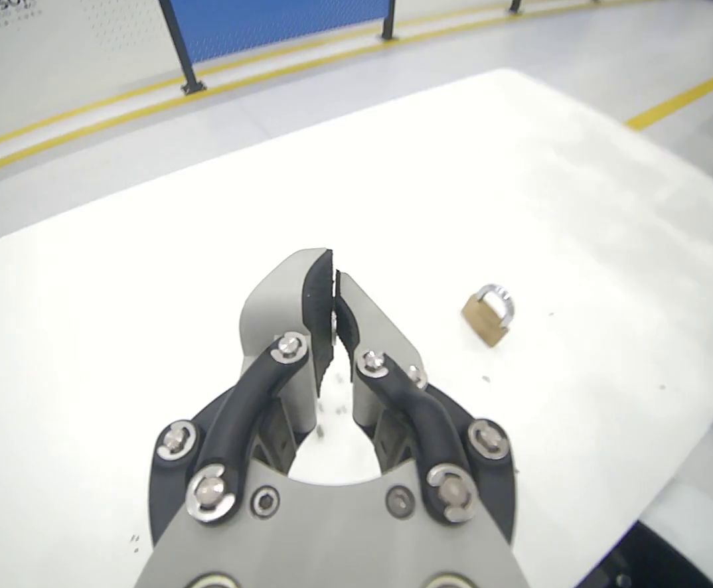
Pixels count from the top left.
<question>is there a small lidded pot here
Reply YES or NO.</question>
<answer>NO</answer>
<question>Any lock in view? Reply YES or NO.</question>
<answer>YES</answer>
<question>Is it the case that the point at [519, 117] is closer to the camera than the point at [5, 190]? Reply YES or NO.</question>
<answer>YES</answer>
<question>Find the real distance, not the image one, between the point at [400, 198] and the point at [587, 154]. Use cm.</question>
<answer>about 31.8 cm</answer>
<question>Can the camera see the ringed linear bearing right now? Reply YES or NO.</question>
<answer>NO</answer>
